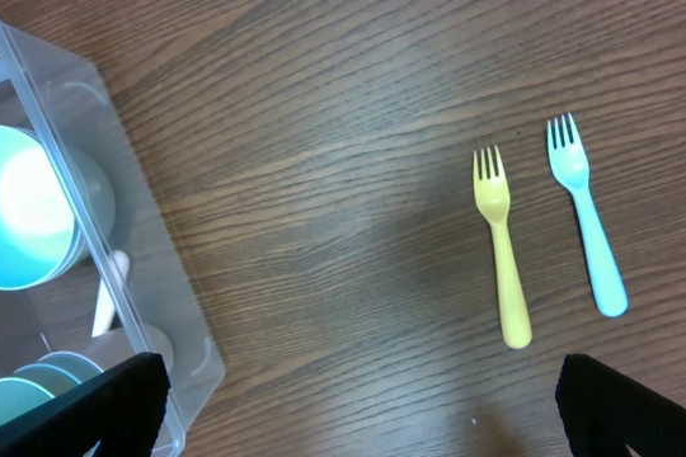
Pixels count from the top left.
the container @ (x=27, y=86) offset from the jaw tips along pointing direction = 18.4 cm
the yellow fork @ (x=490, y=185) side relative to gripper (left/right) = right
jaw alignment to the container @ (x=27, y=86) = left 19.8 cm / up 4.6 cm
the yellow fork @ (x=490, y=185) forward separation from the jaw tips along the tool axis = 22.3 cm
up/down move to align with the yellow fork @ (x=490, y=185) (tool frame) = down 2.9 cm
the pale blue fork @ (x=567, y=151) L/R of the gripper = right
